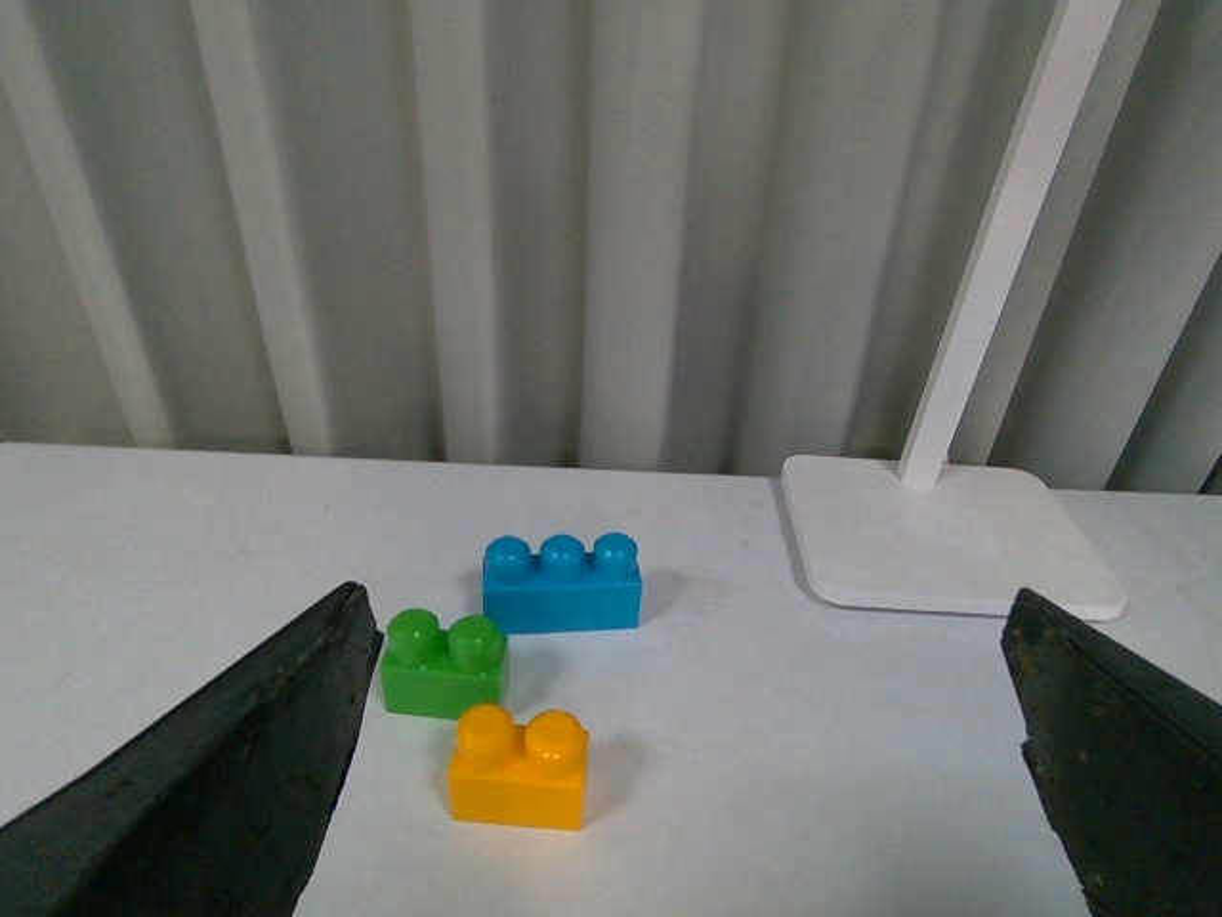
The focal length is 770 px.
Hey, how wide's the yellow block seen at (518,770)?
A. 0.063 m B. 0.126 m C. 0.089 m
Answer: A.
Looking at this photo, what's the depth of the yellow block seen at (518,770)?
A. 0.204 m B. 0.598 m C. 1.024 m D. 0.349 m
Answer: D.
